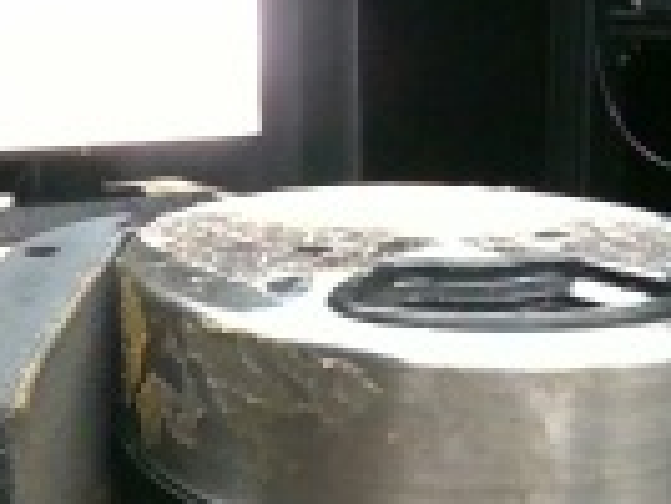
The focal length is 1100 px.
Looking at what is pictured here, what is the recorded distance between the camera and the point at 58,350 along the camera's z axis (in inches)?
3.26

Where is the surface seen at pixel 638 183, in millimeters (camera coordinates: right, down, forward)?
(389, -88, 1412)

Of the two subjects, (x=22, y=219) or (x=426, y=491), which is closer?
(x=426, y=491)

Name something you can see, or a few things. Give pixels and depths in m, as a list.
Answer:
- metal lid [461,365]: 0.072 m

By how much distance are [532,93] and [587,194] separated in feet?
0.632

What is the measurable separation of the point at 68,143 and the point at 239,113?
0.303 meters

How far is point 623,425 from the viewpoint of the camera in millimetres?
75

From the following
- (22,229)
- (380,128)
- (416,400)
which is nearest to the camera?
(416,400)

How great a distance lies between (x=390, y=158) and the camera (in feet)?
5.889

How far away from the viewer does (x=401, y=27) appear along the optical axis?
5.709 ft

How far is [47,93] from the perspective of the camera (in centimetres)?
170.9

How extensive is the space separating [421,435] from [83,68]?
5.693 feet

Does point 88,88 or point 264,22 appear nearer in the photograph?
point 88,88

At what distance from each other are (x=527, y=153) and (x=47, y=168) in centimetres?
79.8

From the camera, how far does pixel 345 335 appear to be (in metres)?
0.076

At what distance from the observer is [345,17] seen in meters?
2.125

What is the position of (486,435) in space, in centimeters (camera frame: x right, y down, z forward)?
(1.0, 1.2, 7.3)

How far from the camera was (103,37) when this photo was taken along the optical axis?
174.2cm
